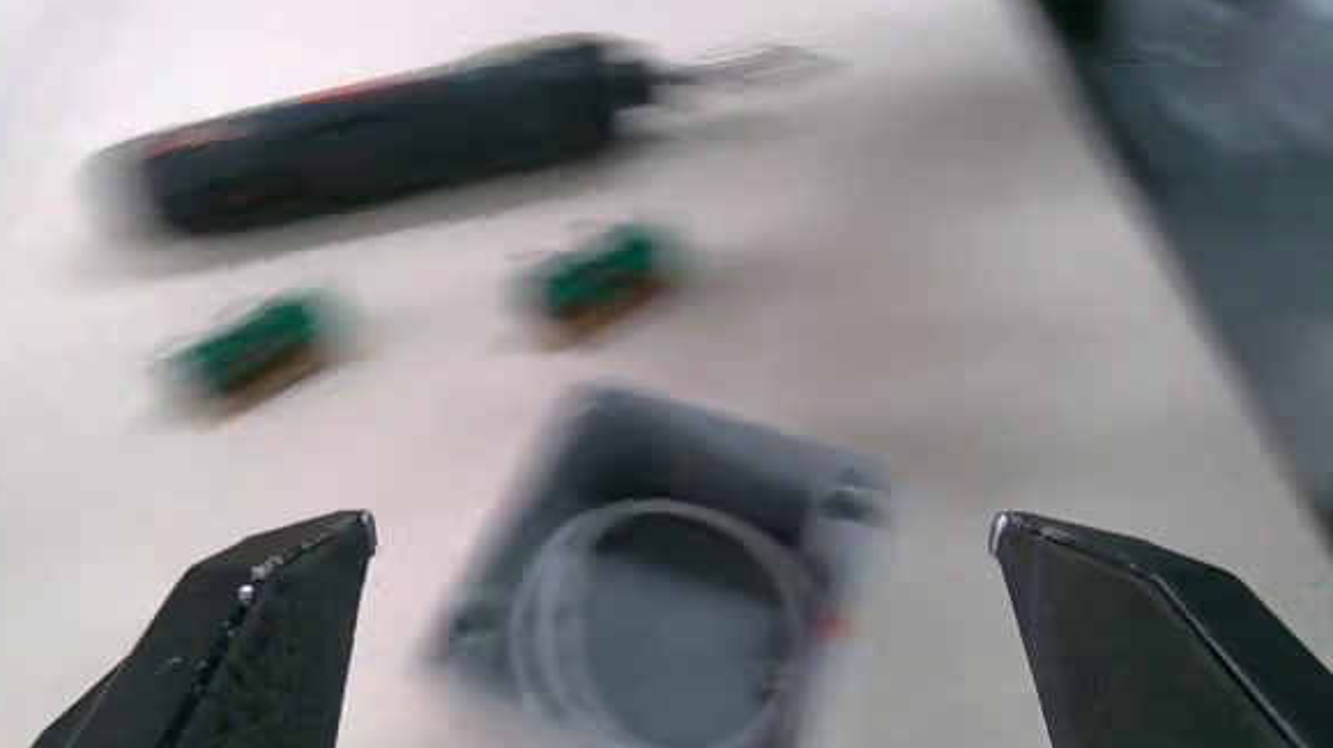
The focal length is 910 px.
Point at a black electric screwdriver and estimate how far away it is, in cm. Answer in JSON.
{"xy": [537, 104], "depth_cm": 27.9}
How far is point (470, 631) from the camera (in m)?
0.198
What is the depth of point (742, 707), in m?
0.193
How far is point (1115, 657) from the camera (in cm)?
7.9
